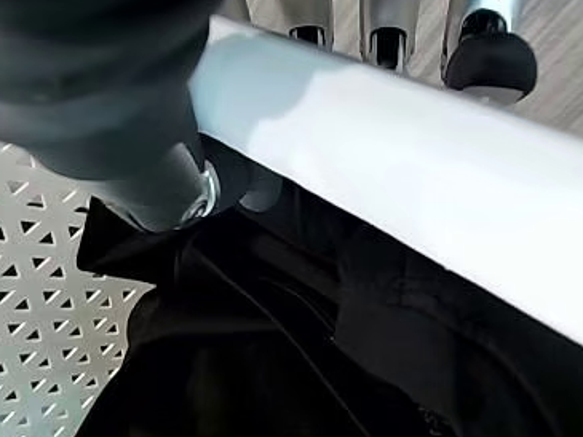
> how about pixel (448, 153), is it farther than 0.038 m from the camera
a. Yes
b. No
a
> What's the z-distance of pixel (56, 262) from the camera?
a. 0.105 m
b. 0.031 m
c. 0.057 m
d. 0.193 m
d
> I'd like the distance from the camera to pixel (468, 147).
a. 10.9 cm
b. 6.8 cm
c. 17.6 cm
b
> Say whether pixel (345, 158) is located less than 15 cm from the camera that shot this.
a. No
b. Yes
b
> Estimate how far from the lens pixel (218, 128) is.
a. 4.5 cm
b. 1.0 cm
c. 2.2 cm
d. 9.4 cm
d
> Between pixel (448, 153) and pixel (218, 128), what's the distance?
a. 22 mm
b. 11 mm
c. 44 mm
c
